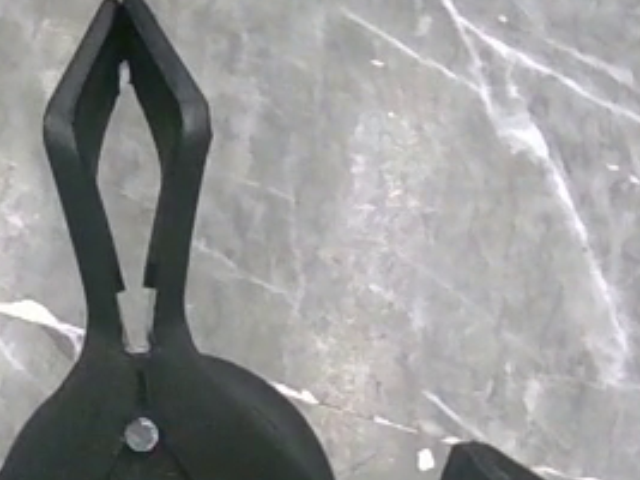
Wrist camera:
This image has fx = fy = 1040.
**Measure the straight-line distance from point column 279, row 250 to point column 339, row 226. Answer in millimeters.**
approx 23 millimeters

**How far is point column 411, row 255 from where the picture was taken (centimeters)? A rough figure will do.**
Roughly 37 centimeters.

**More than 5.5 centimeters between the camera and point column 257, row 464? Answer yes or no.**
yes

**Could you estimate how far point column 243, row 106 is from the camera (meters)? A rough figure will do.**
0.38 meters or so.

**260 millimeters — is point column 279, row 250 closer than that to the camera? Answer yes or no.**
no

